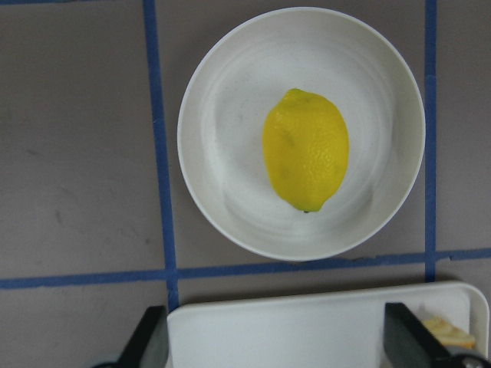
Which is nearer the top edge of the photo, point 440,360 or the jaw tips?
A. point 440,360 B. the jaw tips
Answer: B
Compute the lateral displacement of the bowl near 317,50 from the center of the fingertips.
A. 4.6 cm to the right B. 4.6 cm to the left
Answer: A
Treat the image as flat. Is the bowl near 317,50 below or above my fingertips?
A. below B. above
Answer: B
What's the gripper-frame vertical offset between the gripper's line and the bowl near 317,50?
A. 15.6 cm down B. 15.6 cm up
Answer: B
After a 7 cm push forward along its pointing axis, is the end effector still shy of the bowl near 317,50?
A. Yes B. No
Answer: A
